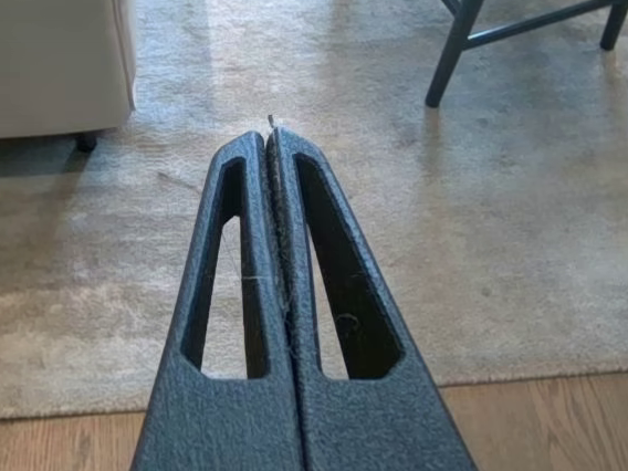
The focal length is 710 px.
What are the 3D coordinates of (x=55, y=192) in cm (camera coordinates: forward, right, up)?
(112.9, -42.5, 6.9)

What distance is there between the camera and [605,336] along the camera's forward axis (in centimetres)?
113.4

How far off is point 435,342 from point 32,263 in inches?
24.38

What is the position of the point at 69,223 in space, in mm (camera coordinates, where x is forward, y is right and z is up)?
(1107, -393, 17)

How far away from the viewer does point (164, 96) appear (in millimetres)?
1239

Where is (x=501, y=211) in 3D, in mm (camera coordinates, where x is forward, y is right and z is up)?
(1208, 296, 40)

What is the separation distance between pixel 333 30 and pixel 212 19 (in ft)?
0.756

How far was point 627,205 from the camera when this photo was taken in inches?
48.89

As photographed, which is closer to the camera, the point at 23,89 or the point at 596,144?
the point at 23,89

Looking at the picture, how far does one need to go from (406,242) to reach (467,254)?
94mm

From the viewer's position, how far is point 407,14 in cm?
138.5

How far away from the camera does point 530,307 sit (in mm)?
1136

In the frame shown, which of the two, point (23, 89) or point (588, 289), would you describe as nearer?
point (23, 89)

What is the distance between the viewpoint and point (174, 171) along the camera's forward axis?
3.844ft

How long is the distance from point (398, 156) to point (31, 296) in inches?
25.21

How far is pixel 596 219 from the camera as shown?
1.223 metres

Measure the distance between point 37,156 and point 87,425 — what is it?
0.459 m

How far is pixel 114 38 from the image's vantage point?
0.876 meters

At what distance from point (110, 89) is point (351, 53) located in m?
0.529

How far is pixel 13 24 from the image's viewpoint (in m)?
0.811
